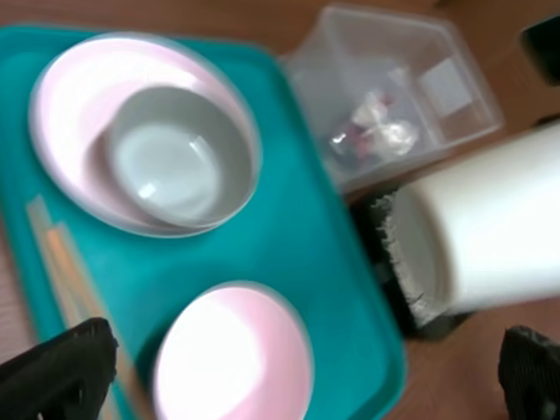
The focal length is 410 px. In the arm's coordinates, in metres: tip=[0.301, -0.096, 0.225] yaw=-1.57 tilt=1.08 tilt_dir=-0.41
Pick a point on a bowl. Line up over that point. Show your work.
Bowl: at (235, 359)
Where the gripper would land: (90, 380)
Gap right in the image ≈ 0.097 m
Gap up in the image ≈ 0.019 m
Image right, in the arm's axes = (cos(yaw), sin(yaw)) = (cos(-1.57), sin(-1.57)) = (0.001, -1.000)
Image up, in the arm's axes = (-sin(yaw), cos(yaw)) = (1.000, 0.001)
Move = gap right × image right + gap up × image up = 0.097 × (0.001, -1.000) + 0.019 × (1.000, 0.001) = (0.019, -0.097) m
Goal = tip + move = (0.301, -0.096) + (0.019, -0.097) = (0.320, -0.193) m
Distance to move = √(0.019² + (-0.097)²) = 0.099 m
Lined up before moving (within 0.02 m)? 0.099 ≥ 0.02, so no
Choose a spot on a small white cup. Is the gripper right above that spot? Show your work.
Small white cup: at (181, 153)
Where the gripper would land: (90, 380)
Gap right in the image ≈ 0.029 m
Gap up in the image ≈ 0.186 m
Image right, in the arm's axes = (cos(yaw), sin(yaw)) = (cos(-1.57), sin(-1.57)) = (0.001, -1.000)
Image up, in the arm's axes = (-sin(yaw), cos(yaw)) = (1.000, 0.001)
Move = gap right × image right + gap up × image up = 0.029 × (0.001, -1.000) + 0.186 × (1.000, 0.001) = (0.186, -0.029) m
Goal = tip + move = (0.301, -0.096) + (0.186, -0.029) = (0.487, -0.125) m
Distance to move = √(0.186² + (-0.029)²) = 0.188 m
Lined up (within 0.02 m)? 0.188 ≥ 0.02, so no
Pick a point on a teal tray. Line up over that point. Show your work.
Teal tray: at (287, 245)
Where the gripper would land: (90, 380)
Gap right in the image ≈ 0.151 m
Gap up in the image ≈ 0.131 m
Image right, in the arm's axes = (cos(yaw), sin(yaw)) = (cos(-1.57), sin(-1.57)) = (0.001, -1.000)
Image up, in the arm's axes = (-sin(yaw), cos(yaw)) = (1.000, 0.001)
Move = gap right × image right + gap up × image up = 0.151 × (0.001, -1.000) + 0.131 × (1.000, 0.001) = (0.131, -0.151) m
Goal = tip + move = (0.301, -0.096) + (0.131, -0.151) = (0.432, -0.247) m
Distance to move = √(0.131² + (-0.151)²) = 0.200 m
Lined up before moving (within 0.02 m)? 0.200 ≥ 0.02, so no
